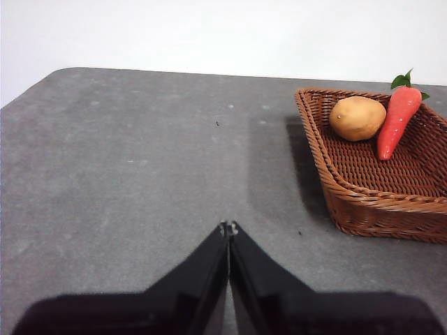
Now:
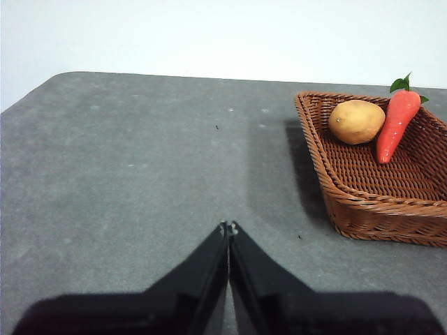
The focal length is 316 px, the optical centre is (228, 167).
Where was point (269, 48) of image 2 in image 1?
[269, 44]
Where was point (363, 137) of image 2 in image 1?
[364, 133]
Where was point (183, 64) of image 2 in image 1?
[183, 60]
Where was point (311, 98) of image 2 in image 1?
[311, 95]
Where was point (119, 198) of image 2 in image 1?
[120, 194]
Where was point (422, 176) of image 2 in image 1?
[422, 172]
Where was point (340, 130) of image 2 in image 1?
[341, 126]
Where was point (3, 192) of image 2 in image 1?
[3, 188]
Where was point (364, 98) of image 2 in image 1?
[365, 95]
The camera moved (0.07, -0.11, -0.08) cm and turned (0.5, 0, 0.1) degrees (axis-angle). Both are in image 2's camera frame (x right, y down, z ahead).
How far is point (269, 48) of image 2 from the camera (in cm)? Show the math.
Same point in image 1: (269, 44)
Lens distortion: small
Without the rotation = (269, 44) rotated by (-0.5, 0, -0.1) degrees = (269, 47)
Disparity in y = 47 - 48 = -1 px, too small to triangulate
Depth ~ 72.5 cm
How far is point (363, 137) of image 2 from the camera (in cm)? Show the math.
Same point in image 1: (364, 133)
Lens distortion: small
Without the rotation = (364, 133) rotated by (-0.5, 0, -0.1) degrees = (364, 136)
Disparity in x = 364 - 363 = 1 px, too small to triangulate
Depth ~ 44.3 cm
